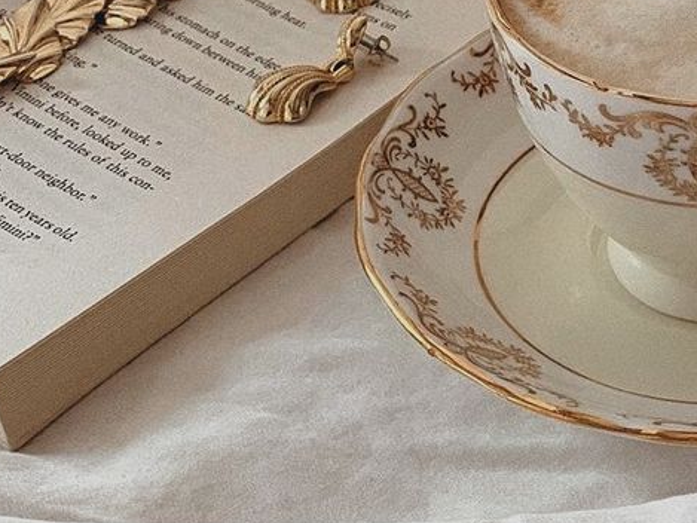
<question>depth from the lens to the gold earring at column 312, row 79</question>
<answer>0.54 metres</answer>
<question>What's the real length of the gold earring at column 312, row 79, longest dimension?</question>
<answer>0.03 metres</answer>
